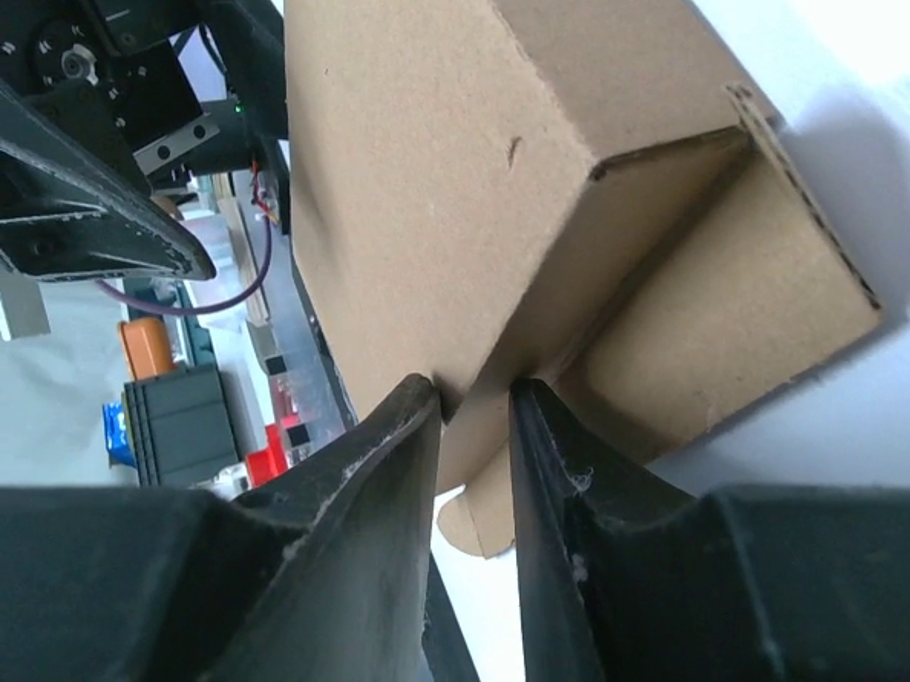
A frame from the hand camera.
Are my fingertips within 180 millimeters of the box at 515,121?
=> yes
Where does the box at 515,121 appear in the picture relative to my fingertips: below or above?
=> above
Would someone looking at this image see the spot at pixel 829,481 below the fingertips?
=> yes
